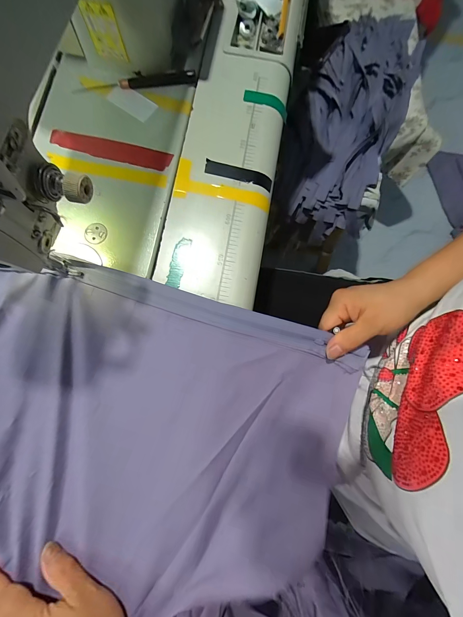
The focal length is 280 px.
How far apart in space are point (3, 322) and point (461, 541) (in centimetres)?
40.6

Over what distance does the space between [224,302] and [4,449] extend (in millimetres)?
253

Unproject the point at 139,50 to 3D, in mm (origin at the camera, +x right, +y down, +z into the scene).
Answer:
(-107, -300, 322)

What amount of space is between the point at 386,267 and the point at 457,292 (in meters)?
1.065

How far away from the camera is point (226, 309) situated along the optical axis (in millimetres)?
295

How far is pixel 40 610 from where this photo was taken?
0.227 meters

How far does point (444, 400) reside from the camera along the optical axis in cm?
18.4

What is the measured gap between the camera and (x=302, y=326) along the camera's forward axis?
0.297 meters

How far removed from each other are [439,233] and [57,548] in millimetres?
1440

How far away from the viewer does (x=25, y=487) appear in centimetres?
26.4

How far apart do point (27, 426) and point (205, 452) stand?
0.176m

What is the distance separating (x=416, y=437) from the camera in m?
0.198

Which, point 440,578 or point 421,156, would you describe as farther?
point 421,156

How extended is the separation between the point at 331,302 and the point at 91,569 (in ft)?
1.127

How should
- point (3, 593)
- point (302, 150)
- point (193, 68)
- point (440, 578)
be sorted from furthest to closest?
point (302, 150) → point (193, 68) → point (3, 593) → point (440, 578)

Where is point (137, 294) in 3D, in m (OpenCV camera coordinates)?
(-0.101, -0.015, 0.296)

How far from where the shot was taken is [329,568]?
428mm

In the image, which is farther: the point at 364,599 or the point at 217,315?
the point at 364,599

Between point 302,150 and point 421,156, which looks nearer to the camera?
point 302,150

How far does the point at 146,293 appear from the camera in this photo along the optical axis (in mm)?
295

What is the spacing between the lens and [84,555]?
0.825ft

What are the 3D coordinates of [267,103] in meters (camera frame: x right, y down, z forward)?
(0.046, -0.259, 0.351)

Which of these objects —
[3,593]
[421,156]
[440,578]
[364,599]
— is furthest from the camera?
[421,156]
